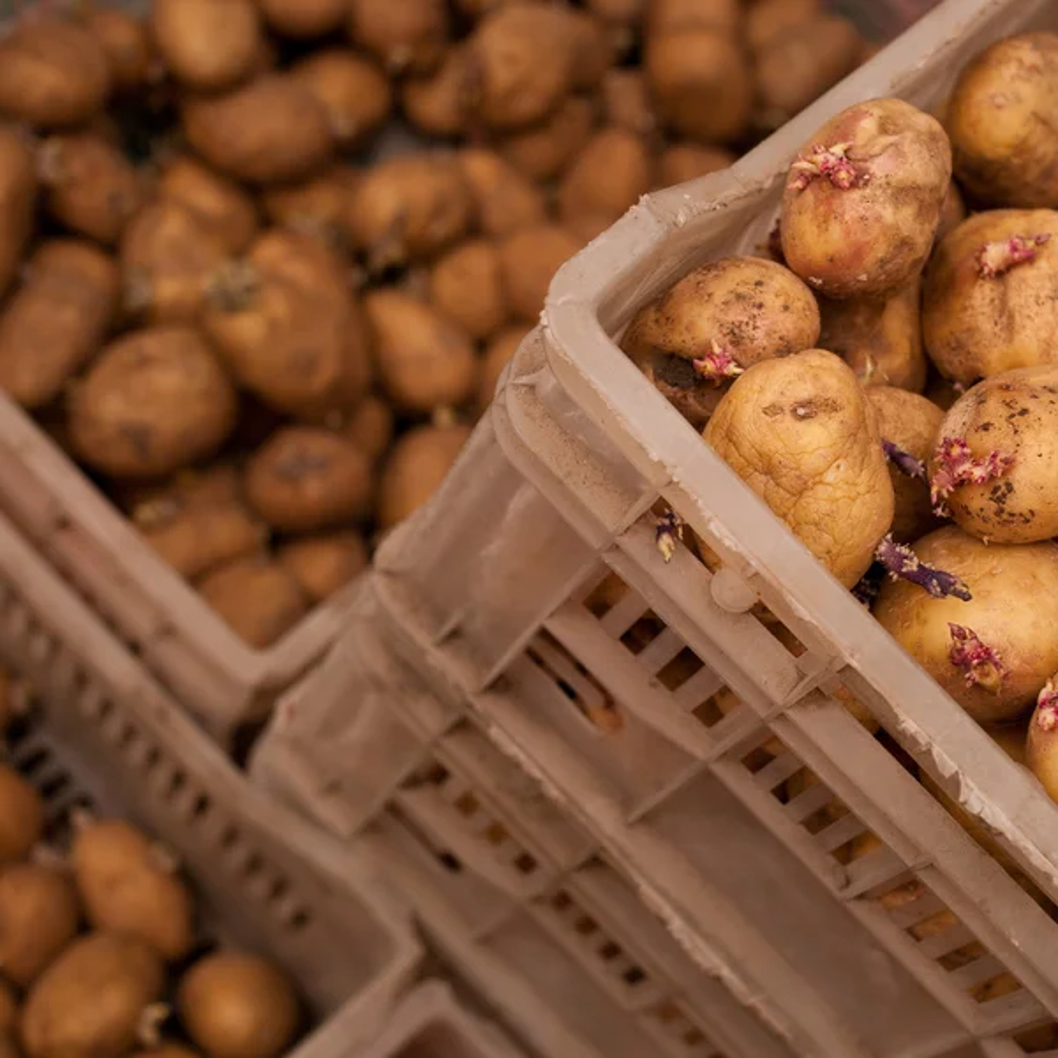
Tell me the distance between the camera and the sprouting potato @ x=810, y=455.
[A] 0.604 m
[B] 1.188 m
[C] 0.307 m
[D] 2.339 m
Answer: [A]
Before I go further, how long is the sprouting potato @ x=810, y=455?
[A] 0.042 m
[B] 0.073 m
[C] 0.024 m
[D] 0.014 m
Answer: [B]
